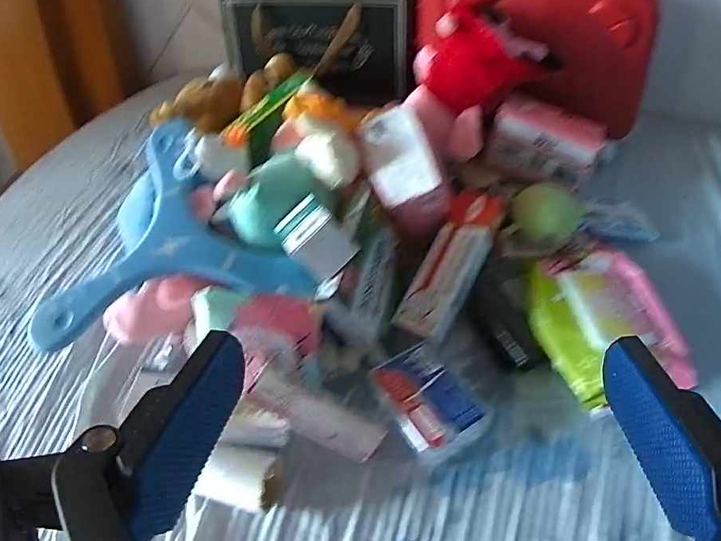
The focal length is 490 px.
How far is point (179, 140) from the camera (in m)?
0.42
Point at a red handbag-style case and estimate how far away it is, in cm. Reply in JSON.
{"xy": [595, 12], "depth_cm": 49.2}
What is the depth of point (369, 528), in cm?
27.7
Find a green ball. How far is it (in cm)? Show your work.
Location: (546, 213)
Endpoints: (547, 183), (547, 240)
Size in pixels = 240 - 183 = 57 px
Actual size ≈ 5.3 cm
Depth = focal length · actual size / size in pixels = 490 · 5.3 / 57 = 45.6 cm
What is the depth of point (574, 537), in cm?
26.9
